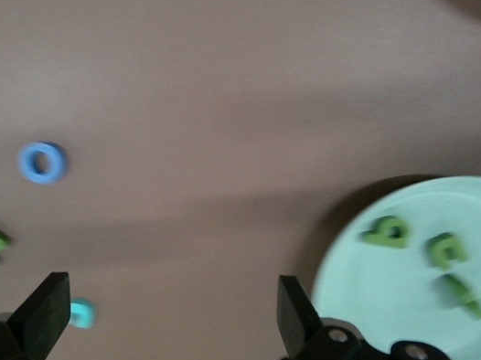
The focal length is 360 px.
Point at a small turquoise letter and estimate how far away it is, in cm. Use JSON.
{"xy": [81, 312], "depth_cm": 28.9}
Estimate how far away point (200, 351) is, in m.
0.297
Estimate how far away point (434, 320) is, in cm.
27.8
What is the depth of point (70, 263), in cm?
28.7
